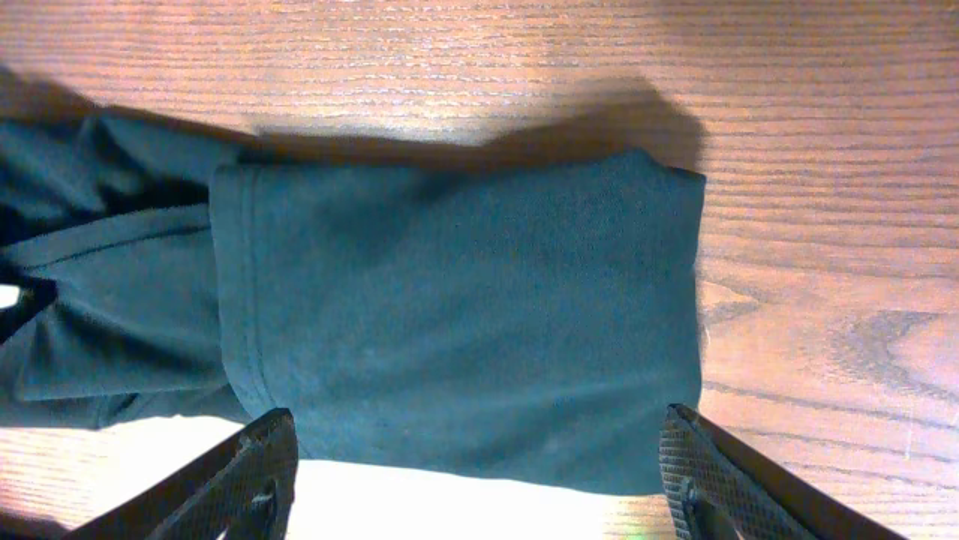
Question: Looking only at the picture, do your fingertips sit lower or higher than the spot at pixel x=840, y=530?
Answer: higher

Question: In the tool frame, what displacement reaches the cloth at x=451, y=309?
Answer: left 0.4 in; down 1.2 in; forward 4.2 in

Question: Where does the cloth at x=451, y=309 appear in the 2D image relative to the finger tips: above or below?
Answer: above

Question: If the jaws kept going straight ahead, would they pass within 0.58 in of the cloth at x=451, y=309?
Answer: no

